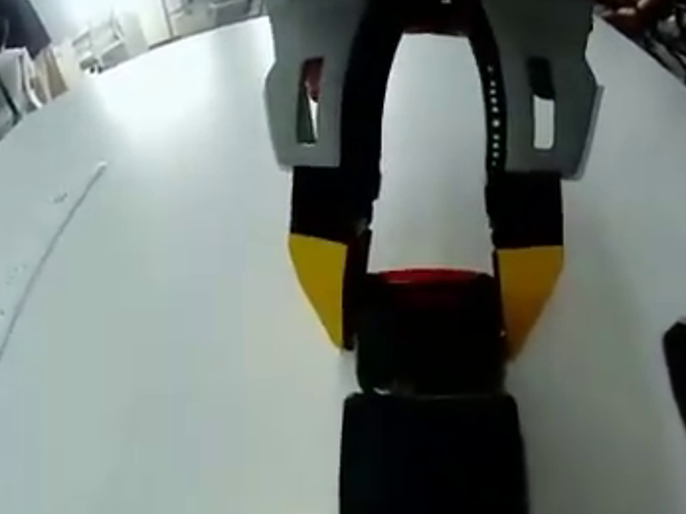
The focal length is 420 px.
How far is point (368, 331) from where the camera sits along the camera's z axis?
0.449ft

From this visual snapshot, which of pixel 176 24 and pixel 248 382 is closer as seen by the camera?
pixel 248 382

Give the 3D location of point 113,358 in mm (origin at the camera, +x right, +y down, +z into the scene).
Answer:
(-112, 42, 176)

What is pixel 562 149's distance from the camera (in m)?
0.105

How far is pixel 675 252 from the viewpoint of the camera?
0.166 meters

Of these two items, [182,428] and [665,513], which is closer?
[665,513]

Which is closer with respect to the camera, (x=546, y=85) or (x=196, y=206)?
(x=546, y=85)

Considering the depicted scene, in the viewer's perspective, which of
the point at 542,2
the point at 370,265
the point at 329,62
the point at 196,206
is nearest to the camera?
the point at 542,2

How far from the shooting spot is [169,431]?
0.480 feet

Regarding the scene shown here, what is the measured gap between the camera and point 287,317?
0.568 feet

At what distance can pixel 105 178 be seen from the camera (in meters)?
0.302

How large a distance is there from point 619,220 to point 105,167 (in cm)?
37.7

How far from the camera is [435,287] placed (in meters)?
0.138

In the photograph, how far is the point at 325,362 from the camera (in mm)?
156

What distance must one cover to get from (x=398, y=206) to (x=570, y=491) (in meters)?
0.152

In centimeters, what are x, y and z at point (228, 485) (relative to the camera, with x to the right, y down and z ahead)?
(-4.4, 7.7, 12.9)

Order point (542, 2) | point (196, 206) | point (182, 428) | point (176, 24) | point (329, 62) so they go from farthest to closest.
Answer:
point (176, 24)
point (196, 206)
point (182, 428)
point (329, 62)
point (542, 2)

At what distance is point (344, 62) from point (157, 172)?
217 mm

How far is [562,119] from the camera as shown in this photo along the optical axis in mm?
101

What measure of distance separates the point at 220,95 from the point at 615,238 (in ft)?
1.112

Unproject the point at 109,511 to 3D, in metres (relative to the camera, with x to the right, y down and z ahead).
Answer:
(-0.100, 0.092, 0.127)

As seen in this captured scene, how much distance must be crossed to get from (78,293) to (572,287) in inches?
10.34

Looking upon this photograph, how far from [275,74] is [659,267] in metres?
0.186
